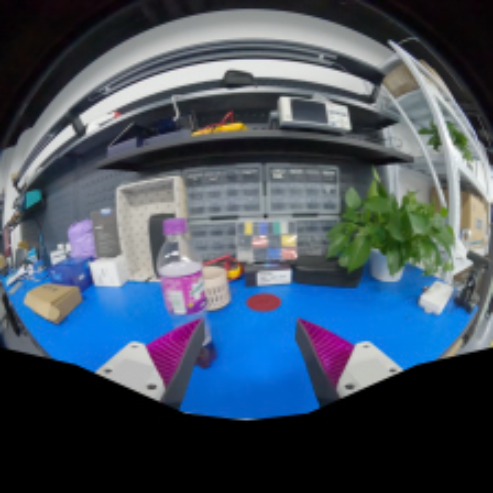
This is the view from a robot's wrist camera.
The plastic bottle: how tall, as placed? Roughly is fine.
Its top is 232 mm up.
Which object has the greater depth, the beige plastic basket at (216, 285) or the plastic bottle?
The beige plastic basket is further away.
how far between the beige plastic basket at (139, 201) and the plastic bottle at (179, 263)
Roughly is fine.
Around 549 mm, point to point.
